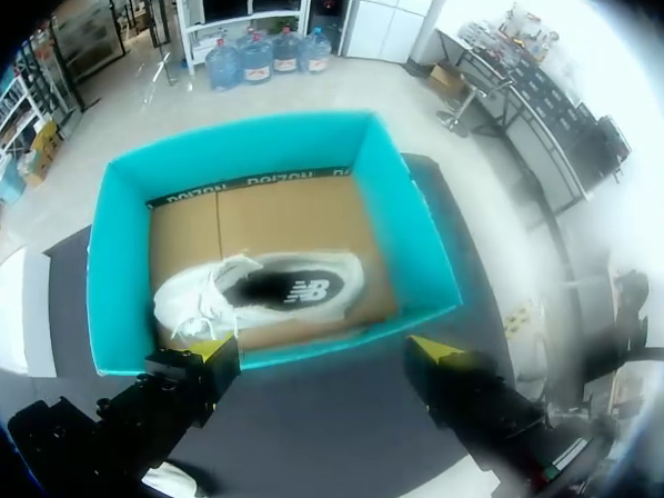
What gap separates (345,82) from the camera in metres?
1.813

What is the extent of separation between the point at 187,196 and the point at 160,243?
0.318 feet

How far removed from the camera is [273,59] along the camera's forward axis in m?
1.529

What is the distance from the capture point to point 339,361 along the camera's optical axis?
32.4 centimetres

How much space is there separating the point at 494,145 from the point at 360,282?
9.039 feet

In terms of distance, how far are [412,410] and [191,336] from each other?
1.180 ft

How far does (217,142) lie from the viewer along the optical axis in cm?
27.1

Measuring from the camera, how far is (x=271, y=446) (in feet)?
0.841

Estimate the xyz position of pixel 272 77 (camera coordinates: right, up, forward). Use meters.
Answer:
(-0.531, 1.587, 1.689)

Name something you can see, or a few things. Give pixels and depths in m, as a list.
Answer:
- shoebox (410, 251): 0.303 m

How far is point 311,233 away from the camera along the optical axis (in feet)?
1.242

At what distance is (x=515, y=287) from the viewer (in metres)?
1.375

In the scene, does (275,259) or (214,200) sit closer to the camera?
(275,259)

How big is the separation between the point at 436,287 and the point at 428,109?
233.8 cm

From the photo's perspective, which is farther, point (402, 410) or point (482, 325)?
point (482, 325)

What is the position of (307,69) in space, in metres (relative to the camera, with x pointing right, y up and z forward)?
(-0.219, 1.692, 1.728)

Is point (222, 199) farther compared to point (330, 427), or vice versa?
point (222, 199)

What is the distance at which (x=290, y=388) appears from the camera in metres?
0.297
